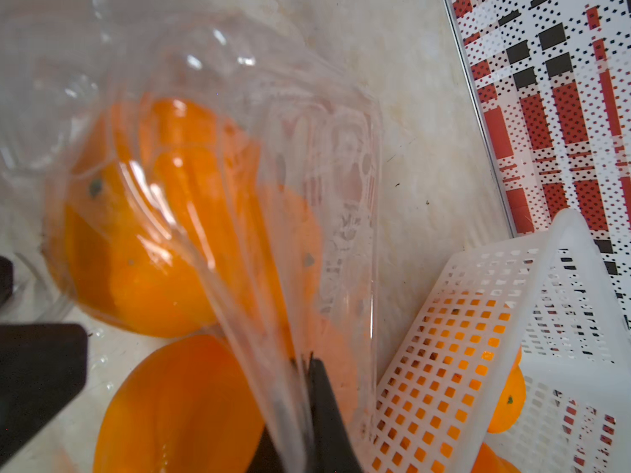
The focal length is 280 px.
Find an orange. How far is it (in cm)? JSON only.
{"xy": [513, 397], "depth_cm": 26.5}
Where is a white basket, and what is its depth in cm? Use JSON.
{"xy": [527, 290], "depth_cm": 20.3}
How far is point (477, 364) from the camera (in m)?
0.196
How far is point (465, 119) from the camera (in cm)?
34.4
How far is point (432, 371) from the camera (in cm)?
22.2
